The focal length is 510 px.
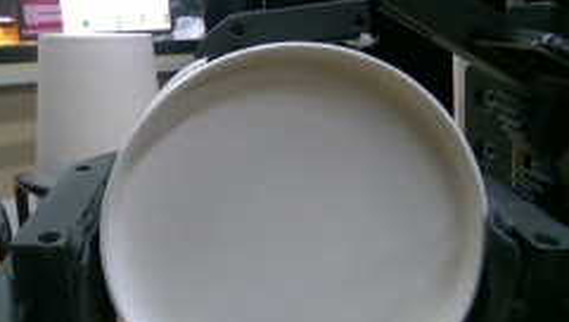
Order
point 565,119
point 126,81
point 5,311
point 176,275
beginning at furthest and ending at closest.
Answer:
point 126,81, point 565,119, point 176,275, point 5,311

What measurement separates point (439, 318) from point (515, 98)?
0.077 metres

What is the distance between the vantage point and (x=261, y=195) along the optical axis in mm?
88

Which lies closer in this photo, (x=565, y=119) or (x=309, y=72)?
(x=309, y=72)

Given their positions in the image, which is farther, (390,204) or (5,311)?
(390,204)

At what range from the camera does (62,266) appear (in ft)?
0.224

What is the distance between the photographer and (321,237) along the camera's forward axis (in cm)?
8.8

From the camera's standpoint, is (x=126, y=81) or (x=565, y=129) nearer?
(x=565, y=129)

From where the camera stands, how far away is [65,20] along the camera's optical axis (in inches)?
72.89

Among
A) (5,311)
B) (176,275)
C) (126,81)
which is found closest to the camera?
(5,311)

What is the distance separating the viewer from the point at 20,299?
0.070 m

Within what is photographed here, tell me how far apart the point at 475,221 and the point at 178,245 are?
0.049 metres

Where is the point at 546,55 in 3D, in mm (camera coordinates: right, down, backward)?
(58, -24, -125)

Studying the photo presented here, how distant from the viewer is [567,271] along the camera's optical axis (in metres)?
0.076

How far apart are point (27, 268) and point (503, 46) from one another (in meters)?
0.117

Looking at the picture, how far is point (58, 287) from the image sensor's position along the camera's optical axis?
0.069 meters

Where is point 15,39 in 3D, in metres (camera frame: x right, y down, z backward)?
(-0.977, -0.446, -1.770)

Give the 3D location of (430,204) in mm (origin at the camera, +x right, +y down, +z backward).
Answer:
(24, 8, -90)

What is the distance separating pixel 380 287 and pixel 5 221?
17.1 centimetres

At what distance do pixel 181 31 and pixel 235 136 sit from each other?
84.17 inches

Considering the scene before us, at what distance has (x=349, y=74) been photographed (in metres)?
0.089

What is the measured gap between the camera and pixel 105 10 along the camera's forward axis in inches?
76.15
